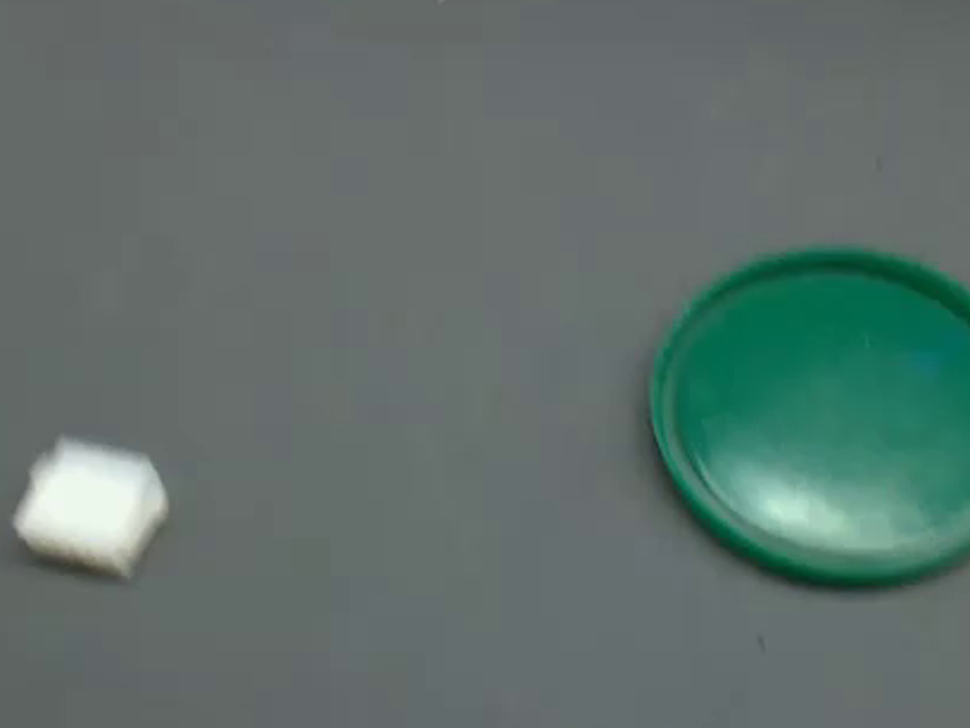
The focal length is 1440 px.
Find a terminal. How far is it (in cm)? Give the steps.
Location: (91, 505)
Endpoints: (24, 489), (163, 524)
Size in pixels = sqrt((163 - 24)^2 + (524 - 489)^2) = 143 px
Real size ≈ 3.1 cm
Distance = focal length * real size / size in pixels = 1440 * 3.1 / 143 = 31.2 cm
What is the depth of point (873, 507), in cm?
31.2
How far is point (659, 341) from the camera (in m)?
0.342
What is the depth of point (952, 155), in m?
0.364
